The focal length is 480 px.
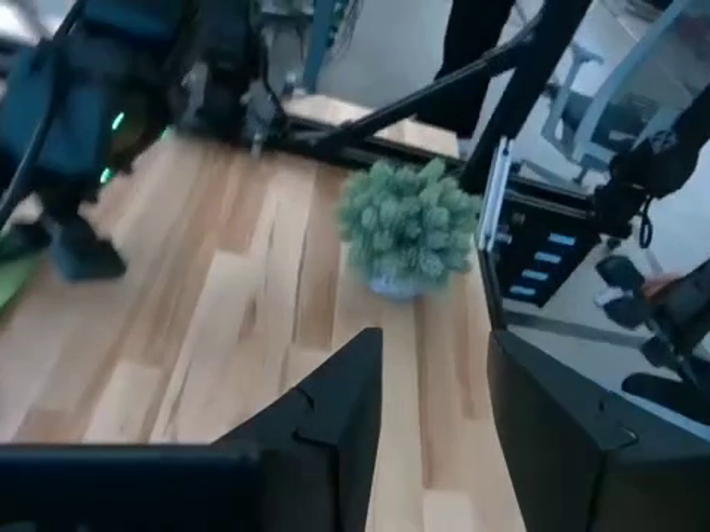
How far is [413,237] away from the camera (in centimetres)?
44.7

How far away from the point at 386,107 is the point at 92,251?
40.5cm

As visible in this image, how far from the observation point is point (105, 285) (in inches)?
18.08

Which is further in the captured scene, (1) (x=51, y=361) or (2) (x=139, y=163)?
(2) (x=139, y=163)

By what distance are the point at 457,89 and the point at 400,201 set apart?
0.25 meters

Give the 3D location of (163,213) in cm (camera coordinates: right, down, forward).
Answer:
(-20.5, -5.7, 53.8)

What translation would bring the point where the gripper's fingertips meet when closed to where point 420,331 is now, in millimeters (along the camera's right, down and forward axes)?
(51, 51, 404)

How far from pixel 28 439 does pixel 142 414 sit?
72mm

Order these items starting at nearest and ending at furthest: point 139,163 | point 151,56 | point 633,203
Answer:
point 151,56
point 139,163
point 633,203

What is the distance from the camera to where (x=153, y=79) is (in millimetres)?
331

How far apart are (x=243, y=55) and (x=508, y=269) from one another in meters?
0.51

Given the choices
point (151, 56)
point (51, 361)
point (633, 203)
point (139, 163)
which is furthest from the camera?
point (633, 203)

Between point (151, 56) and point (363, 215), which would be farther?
point (363, 215)

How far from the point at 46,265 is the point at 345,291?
0.28 m

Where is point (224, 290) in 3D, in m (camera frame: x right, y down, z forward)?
(-0.128, 0.024, 0.489)

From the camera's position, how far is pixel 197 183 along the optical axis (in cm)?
58.3

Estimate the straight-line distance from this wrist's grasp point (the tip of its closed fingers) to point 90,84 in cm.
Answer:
31.9

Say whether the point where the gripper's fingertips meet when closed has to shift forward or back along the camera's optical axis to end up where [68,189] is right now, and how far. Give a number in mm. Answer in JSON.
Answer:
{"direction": "forward", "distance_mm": 252}

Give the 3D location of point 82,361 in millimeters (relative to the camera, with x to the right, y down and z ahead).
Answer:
(-219, 77, 406)

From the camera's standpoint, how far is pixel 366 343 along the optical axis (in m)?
0.10

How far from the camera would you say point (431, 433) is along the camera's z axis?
433mm

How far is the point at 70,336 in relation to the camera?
1.374 feet

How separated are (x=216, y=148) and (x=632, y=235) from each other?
64.0cm

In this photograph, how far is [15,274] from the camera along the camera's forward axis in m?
0.42

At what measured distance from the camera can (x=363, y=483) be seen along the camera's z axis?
0.08 m

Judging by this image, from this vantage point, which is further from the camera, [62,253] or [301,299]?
[301,299]

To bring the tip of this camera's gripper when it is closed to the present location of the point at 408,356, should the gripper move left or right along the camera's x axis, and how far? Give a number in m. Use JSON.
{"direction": "right", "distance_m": 0.035}
